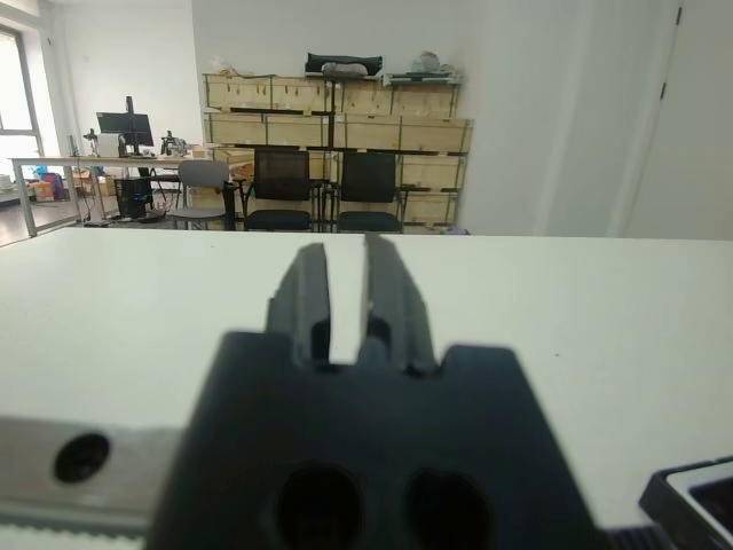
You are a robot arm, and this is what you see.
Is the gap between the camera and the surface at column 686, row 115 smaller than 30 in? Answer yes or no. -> No
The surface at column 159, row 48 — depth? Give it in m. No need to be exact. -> Maybe 3.41 m.
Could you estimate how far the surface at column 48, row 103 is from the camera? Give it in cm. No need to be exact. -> The surface at column 48, row 103 sits about 359 cm away.
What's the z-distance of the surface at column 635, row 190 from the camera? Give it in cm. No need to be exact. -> 228 cm from the camera.
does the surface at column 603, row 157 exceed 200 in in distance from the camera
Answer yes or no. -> No
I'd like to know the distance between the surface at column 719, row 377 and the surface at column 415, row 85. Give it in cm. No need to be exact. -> Somewhere around 309 cm.
